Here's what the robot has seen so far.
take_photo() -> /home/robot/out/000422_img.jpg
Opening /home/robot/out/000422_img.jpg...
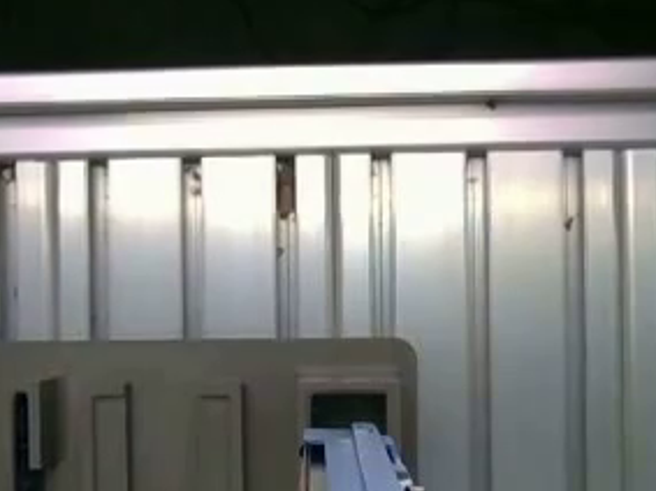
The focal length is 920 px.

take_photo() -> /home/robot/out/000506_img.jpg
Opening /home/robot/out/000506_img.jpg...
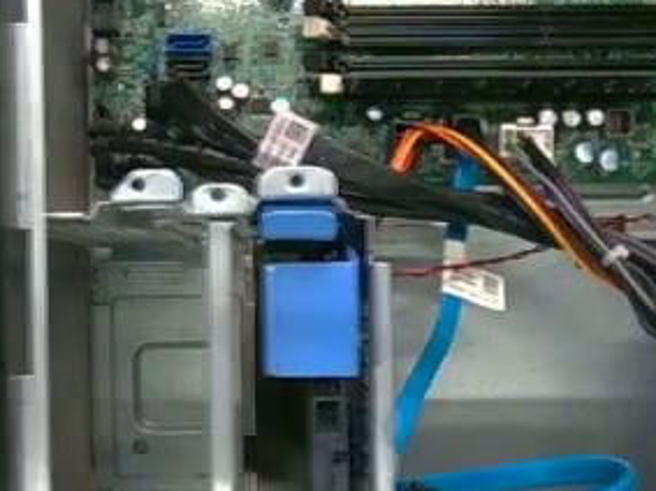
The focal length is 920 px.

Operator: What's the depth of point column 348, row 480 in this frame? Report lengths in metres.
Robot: 0.217 m
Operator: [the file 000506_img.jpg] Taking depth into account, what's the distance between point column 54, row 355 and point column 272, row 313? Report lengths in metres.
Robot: 0.117 m
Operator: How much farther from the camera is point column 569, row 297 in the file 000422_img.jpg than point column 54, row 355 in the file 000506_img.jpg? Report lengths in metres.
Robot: 0.091 m
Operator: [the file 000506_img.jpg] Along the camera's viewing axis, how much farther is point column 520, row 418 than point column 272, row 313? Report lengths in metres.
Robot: 0.162 m
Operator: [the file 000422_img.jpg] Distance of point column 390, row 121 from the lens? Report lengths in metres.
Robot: 0.390 m
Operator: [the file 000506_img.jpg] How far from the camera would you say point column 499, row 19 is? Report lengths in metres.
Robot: 0.353 m
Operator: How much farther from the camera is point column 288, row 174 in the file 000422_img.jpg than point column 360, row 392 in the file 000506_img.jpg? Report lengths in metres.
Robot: 0.171 m
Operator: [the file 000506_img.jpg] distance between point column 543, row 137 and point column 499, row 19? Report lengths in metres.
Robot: 0.052 m
